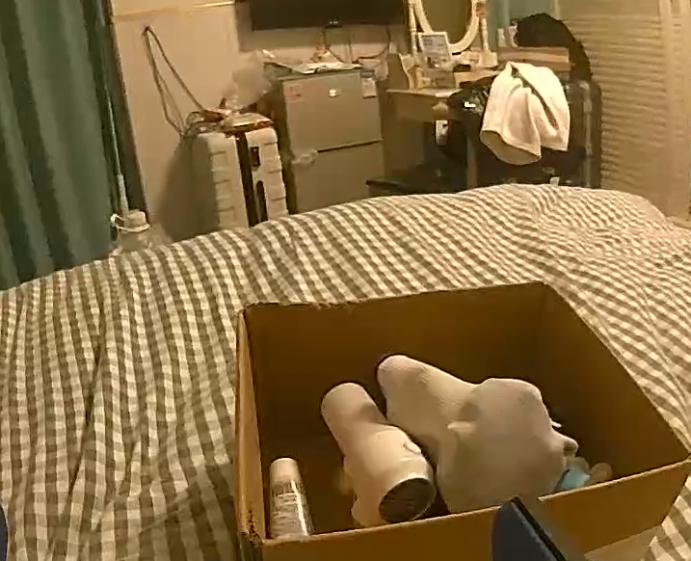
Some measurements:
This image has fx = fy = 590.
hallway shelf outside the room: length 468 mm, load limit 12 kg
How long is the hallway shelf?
The hallway shelf is 468 mm long.

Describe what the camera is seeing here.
An open cardboard box holding a hair dryer, a small bottle and a white bundle sits on a checked bed cover, with a fridge, suitcases and a dressing table behind.

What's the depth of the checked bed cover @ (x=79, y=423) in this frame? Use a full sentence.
In camera coordinates, the checked bed cover @ (x=79, y=423) has a depth of 45.7 centimetres.

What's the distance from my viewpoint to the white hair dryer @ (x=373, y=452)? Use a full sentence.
Along the camera's viewing axis, the white hair dryer @ (x=373, y=452) is 30.5 centimetres out.

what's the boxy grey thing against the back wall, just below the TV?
a small fridge

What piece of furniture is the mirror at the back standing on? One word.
Table

